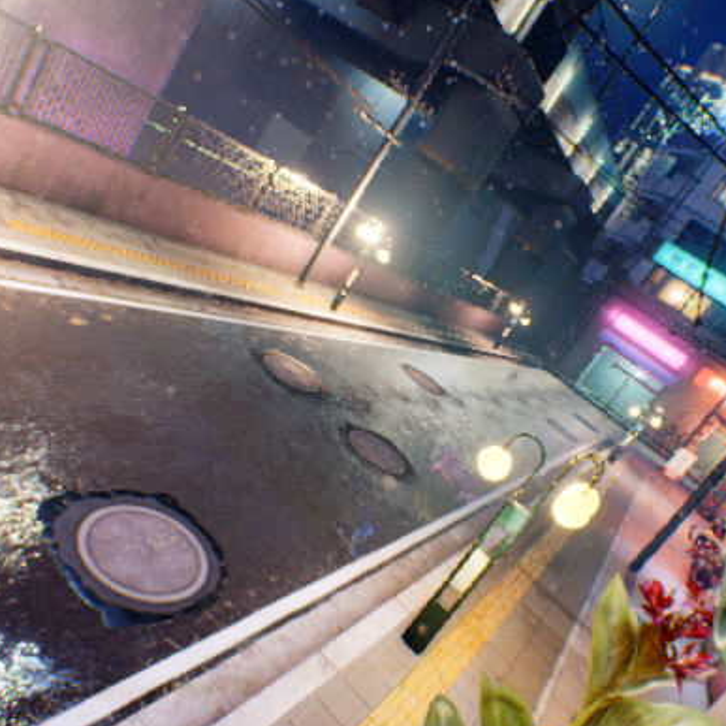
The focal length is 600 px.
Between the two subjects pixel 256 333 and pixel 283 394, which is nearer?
pixel 283 394

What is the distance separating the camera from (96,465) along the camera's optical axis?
18.2ft

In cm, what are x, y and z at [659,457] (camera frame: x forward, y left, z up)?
(3094, -1601, -515)

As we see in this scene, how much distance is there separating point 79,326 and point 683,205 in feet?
114

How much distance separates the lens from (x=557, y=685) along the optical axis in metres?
6.13

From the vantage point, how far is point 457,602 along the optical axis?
5.16 m

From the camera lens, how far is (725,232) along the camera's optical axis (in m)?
32.2

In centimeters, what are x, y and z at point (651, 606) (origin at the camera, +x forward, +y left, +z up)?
(232, -118, -100)

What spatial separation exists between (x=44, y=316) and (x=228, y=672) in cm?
488

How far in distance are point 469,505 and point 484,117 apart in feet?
50.8

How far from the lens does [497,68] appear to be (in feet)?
64.6

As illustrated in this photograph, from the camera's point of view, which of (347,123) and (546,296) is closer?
(347,123)

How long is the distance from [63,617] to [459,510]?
6353mm

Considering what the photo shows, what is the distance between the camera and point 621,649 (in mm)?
2506

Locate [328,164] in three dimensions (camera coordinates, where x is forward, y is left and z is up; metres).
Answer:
(31.49, 1.62, 10.07)

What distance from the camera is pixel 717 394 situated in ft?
105

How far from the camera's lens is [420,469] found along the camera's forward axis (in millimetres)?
9873

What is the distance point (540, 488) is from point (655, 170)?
30.9 metres

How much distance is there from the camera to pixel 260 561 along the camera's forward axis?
562 centimetres

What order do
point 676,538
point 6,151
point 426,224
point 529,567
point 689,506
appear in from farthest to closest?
point 426,224, point 676,538, point 689,506, point 6,151, point 529,567

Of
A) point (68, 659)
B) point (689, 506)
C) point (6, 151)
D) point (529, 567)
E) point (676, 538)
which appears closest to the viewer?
point (68, 659)

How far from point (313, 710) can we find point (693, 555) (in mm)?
13940

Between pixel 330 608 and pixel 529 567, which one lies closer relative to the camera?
pixel 330 608
